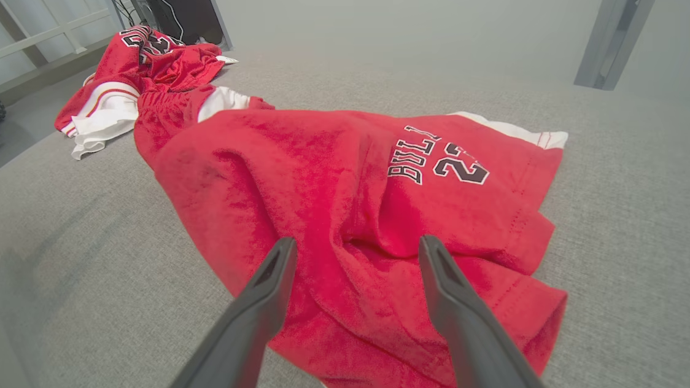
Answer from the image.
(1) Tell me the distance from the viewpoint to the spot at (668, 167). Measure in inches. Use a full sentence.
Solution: Along the camera's viewing axis, the spot at (668, 167) is 7.5 in out.
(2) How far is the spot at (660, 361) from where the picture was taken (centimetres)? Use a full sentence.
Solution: The spot at (660, 361) sits 11.1 cm from the camera.
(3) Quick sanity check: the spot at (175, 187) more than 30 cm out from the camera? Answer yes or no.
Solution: no
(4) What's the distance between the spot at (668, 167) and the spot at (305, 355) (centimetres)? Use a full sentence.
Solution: The distance from the spot at (668, 167) to the spot at (305, 355) is 25.7 cm.
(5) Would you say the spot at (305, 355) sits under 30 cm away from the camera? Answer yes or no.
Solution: yes
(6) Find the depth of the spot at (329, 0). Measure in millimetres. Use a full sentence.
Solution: The camera sees the spot at (329, 0) at a depth of 723 mm.
